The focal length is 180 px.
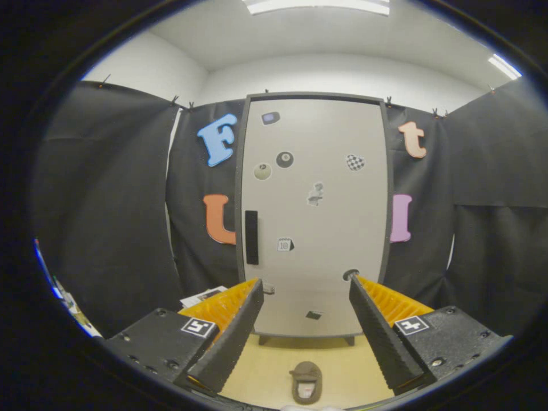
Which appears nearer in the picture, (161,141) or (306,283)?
(306,283)

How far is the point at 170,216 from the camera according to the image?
3.622 feet

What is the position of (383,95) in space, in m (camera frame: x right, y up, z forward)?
(0.750, 0.943, 0.916)

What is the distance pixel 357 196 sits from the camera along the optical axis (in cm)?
43.0

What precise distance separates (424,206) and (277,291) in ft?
3.28

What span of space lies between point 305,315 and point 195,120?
1.46m

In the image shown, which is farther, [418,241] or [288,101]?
[418,241]

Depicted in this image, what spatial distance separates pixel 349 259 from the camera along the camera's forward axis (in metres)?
0.43

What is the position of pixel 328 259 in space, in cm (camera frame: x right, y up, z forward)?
(13.9, -16.3, 44.7)

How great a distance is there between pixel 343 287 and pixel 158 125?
1.48 meters

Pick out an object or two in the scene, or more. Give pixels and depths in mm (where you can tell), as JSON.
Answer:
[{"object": "black cloth wall", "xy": [107, 210]}, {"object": "dark vertical handle", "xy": [252, 237], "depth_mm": 481}, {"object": "shoe cabinet", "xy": [313, 217], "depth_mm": 453}, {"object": "light wooden floor", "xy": [352, 359]}]

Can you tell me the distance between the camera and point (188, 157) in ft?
3.62

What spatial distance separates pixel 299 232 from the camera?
1.509 ft

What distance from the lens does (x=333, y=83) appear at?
1022mm

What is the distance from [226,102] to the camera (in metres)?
1.09

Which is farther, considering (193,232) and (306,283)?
(193,232)

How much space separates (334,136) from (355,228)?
0.28 m

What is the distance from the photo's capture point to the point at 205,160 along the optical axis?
109.2cm
